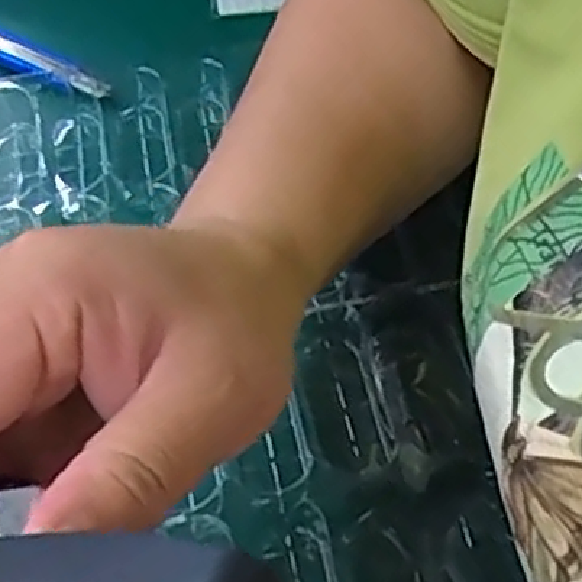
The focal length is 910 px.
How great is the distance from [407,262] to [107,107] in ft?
0.582

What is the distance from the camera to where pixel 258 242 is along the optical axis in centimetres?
25.9

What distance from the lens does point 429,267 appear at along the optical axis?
384mm

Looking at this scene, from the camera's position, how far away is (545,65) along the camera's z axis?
26.9 centimetres

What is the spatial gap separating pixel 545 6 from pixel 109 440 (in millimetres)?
174

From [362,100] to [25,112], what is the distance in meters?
0.208

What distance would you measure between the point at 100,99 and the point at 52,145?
0.038m

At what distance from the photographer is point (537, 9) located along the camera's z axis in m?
0.263

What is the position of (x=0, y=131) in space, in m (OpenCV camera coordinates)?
(-0.143, -0.079, 0.443)

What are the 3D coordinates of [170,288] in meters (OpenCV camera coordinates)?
(-0.029, -0.001, 0.218)

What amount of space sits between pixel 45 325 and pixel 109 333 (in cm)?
1.5

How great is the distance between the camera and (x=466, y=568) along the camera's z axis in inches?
12.68

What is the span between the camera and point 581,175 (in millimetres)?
232

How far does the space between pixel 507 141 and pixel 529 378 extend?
8.4 cm

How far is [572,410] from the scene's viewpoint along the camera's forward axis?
0.234 m

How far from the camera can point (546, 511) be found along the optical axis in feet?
0.793

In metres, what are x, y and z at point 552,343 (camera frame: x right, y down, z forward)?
(0.069, 0.014, 0.239)

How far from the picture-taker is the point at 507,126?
289 millimetres
